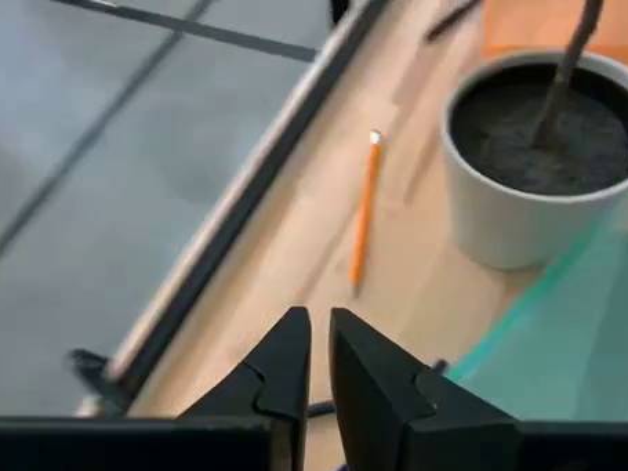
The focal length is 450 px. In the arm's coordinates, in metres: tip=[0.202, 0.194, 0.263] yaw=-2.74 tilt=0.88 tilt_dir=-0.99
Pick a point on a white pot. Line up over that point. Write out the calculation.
White pot: at (551, 154)
Where the gripper would land: (375, 446)
Offset right in the picture ≈ 0.138 m
Offset up in the picture ≈ 0.166 m
Picture right, in the arm's axes = (cos(yaw), sin(yaw)) = (cos(-2.74), sin(-2.74)) = (-0.920, -0.391)
Picture up, in the arm's axes = (-sin(yaw), cos(yaw)) = (0.391, -0.920)
Move = offset right × picture right + offset up × picture up = 0.138 × (-0.920, -0.391) + 0.166 × (0.391, -0.920) = (-0.062, -0.207) m
New position = tip + move = (0.202, 0.194) + (-0.062, -0.207) = (0.140, -0.013) m
Length of the move = √((-0.062)² + (-0.207)²) = 0.216 m
Lined up before moving (within 0.02 m)? 0.216 ≥ 0.02, so no
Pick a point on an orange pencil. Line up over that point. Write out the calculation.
Orange pencil: at (363, 228)
Where the gripper would land: (375, 446)
Offset right in the picture ≈ 0.008 m (as if seen from straight overhead; perspective puts the point's pixel left of the landing spot)
Offset up in the picture ≈ 0.190 m
Picture right, in the arm's axes = (cos(yaw), sin(yaw)) = (cos(-2.74), sin(-2.74)) = (-0.920, -0.391)
Picture up, in the arm's axes = (-sin(yaw), cos(yaw)) = (0.391, -0.920)
Move = offset right × picture right + offset up × picture up = 0.008 × (-0.920, -0.391) + 0.190 × (0.391, -0.920) = (0.067, -0.178) m
New position = tip + move = (0.202, 0.194) + (0.067, -0.178) = (0.269, 0.016) m
Length of the move = √(0.067² + (-0.178)²) = 0.190 m
Lined up before moving (within 0.02 m)? 0.190 ≥ 0.02, so no
